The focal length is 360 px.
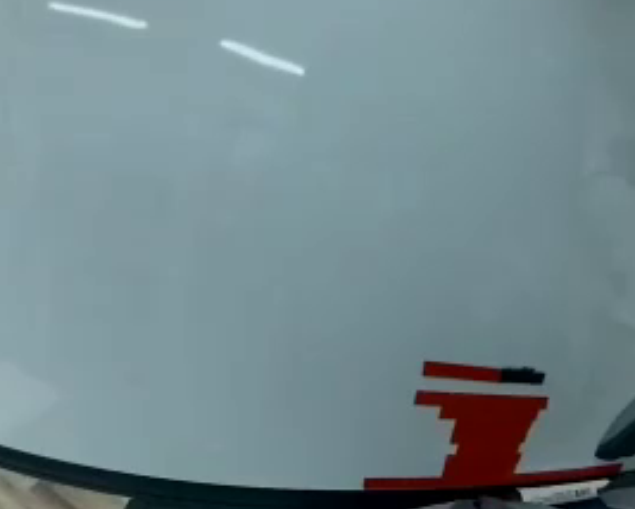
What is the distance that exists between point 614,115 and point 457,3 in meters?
0.130

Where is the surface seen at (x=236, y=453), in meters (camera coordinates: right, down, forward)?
(-0.060, 0.124, 0.224)

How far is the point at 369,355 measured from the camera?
213mm

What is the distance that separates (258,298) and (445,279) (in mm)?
109

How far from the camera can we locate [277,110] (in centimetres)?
20.0

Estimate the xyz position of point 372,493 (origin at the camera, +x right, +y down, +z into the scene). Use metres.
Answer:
(0.028, 0.168, 0.222)

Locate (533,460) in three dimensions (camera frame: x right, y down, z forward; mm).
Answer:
(161, 163, 217)

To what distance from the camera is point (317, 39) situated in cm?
19.5

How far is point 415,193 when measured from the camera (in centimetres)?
20.1

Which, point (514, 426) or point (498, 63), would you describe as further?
point (514, 426)

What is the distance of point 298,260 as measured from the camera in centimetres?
20.8

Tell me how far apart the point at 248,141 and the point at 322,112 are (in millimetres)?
41

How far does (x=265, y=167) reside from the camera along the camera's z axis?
0.204 meters

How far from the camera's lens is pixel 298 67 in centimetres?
19.7

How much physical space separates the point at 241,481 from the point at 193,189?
0.184 metres

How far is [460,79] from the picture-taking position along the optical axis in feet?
0.634

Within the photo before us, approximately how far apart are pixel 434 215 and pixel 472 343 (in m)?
0.086

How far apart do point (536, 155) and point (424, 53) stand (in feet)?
0.299

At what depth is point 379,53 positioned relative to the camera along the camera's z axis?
195 mm
